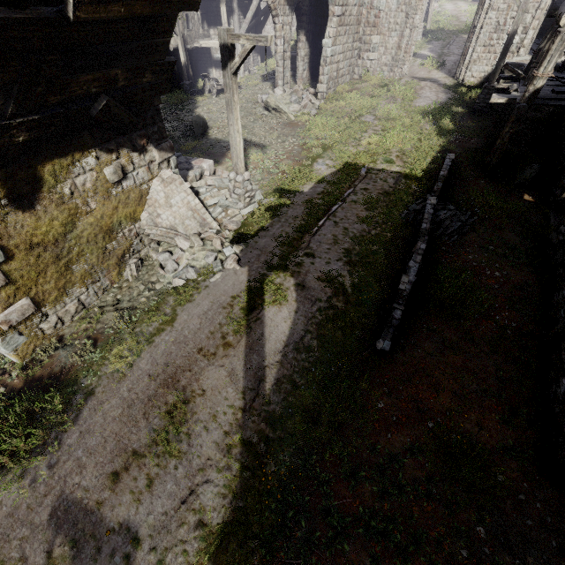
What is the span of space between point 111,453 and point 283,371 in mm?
3305

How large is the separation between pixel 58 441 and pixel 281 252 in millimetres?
6322

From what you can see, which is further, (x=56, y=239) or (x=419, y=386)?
(x=56, y=239)

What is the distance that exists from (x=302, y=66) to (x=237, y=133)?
15.8 metres

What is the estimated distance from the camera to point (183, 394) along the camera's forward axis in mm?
5539

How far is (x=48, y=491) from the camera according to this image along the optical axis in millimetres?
4527

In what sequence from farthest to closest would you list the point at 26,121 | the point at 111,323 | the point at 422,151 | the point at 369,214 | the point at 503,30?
the point at 503,30 → the point at 422,151 → the point at 369,214 → the point at 111,323 → the point at 26,121

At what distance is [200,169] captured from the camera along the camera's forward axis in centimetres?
1029

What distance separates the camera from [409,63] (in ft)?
61.7

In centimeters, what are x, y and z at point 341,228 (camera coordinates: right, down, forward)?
(185, -171, 891)

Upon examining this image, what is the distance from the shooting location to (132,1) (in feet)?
14.8

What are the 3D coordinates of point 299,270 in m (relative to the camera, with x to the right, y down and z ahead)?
(0.47, -0.33, 7.73)

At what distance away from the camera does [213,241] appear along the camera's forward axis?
27.6 feet

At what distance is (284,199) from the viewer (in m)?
10.0

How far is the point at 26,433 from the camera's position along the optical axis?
197 inches

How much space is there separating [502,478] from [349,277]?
15.4ft

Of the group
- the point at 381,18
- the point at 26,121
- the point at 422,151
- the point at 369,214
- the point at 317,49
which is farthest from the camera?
the point at 317,49

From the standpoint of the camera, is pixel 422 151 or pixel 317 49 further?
pixel 317 49

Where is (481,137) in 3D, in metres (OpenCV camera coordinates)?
(9.18, -6.69, 13.02)

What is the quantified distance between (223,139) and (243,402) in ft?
44.4

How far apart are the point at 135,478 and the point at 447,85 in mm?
23259

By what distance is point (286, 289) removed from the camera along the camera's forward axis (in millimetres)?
7277

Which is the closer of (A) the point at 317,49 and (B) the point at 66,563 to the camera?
(B) the point at 66,563
